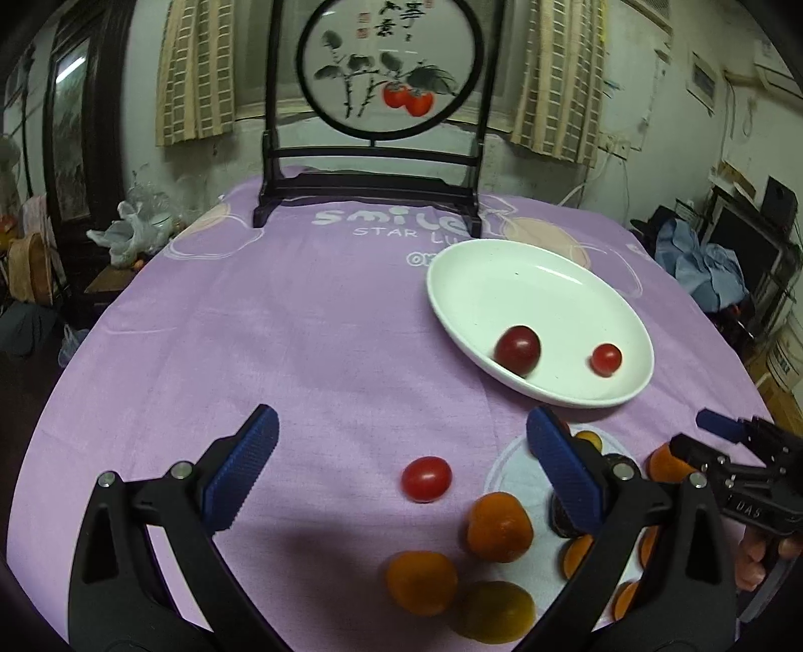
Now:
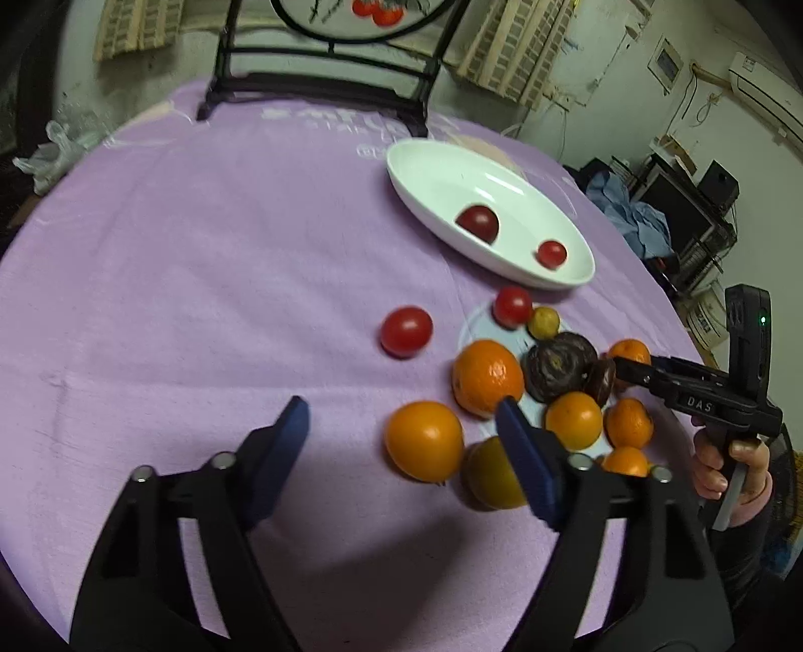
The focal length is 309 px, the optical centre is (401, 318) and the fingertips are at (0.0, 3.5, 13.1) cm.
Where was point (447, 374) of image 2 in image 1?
[467, 515]
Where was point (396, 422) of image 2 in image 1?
[394, 568]
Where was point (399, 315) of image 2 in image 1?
[419, 467]
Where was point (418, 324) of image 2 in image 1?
[437, 475]
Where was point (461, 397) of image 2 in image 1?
[470, 543]
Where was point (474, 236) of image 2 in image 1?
[509, 371]
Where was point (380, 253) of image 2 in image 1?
[416, 388]
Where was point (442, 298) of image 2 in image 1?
[475, 436]
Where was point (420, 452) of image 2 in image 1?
[411, 594]
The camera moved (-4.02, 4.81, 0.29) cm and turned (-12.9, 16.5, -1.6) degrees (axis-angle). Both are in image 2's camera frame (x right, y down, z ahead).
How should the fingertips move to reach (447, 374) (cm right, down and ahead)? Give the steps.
Match in image 1: (467, 515)
Lens distortion: too large to triangulate
Depth by eye ≈ 18.0 cm
Right of the camera = (x − centre x) × depth / focal length = (447 − 401) × 18.0 / 309 = 2.7 cm
Down from the camera = (y − centre y) × depth / focal length = (374 − 318) × 18.0 / 309 = 3.3 cm
From the fingertips = (right, down, depth) − fingertips = (2.7, 3.3, 18.0) − (0.0, 3.5, 13.1) = (2.7, -0.2, 4.9) cm
Between the fingers? no
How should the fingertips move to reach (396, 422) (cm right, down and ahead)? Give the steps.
Match in image 1: (394, 568)
Lens distortion: noticeable, but triangulation still works here
With the camera's turn undone = (394, 568) rotated by (12.9, -16.5, 1.6) degrees = (303, 476)
Disparity in x = 303 − 396 = -93 px
Pixels from centre = 303 − 401 = -98 px
Depth = (focal length × move right − pixels from centre × move ahead) / disparity = (309 × (-4.02) − (-98) × 0.29) / (-93) = (-1242.18 − (-28.42)) / (-93) = -1213.76 / (-93) = 13.1 cm
Right of the camera = (x − centre x) × depth / focal length = (396 − 401) × 13.1 / 309 = -0.2 cm
Down from the camera = (y − centre y) × depth / focal length = (422 − 318) × 13.1 / 309 = 4.4 cm
From the fingertips = (right, down, depth) − fingertips = (-0.2, 4.4, 13.1) − (0.0, 3.5, 13.1) = (-0.2, 0.9, 0.0) cm
Between the fingers? maybe
